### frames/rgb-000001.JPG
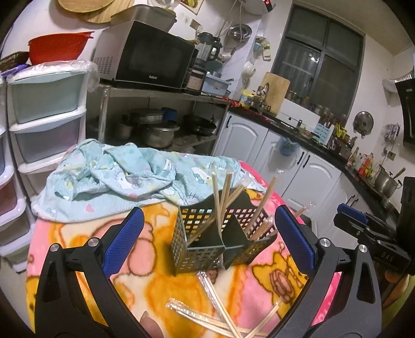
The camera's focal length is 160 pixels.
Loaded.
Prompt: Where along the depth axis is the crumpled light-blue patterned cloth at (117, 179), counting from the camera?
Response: 0.370 m

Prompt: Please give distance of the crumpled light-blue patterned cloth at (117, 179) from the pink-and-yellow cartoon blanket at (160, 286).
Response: 0.281 m

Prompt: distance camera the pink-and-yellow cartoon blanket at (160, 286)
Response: 0.214 m

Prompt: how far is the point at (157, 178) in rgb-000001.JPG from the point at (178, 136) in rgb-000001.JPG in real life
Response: 0.851 m

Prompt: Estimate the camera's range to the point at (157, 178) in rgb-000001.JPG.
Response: 0.399 m

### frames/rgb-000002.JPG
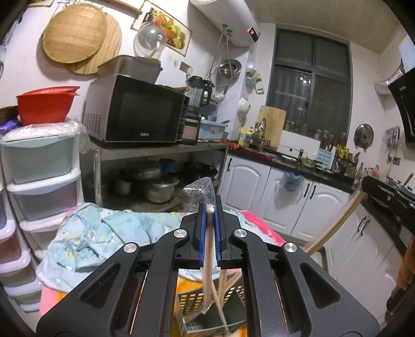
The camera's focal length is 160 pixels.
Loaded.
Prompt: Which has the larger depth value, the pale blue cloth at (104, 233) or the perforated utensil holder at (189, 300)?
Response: the pale blue cloth

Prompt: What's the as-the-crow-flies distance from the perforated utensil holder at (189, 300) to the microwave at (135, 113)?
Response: 0.627 m

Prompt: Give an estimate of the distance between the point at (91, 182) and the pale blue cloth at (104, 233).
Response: 0.521 m

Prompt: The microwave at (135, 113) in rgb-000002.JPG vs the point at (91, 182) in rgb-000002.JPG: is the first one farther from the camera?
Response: no

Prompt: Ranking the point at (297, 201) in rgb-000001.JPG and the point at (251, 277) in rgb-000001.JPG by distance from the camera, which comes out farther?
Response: the point at (297, 201) in rgb-000001.JPG

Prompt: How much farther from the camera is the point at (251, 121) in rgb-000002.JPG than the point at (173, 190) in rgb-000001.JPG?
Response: 1.472 m

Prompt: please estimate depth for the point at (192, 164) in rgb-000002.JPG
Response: 1.483 m

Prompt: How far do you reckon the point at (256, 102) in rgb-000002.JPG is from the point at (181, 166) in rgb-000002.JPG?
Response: 1.207 m

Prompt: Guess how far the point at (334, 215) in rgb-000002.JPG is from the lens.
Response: 1.052 m

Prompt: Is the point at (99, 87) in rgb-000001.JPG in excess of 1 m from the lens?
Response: no

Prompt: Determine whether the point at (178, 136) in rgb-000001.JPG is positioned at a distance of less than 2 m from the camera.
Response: yes

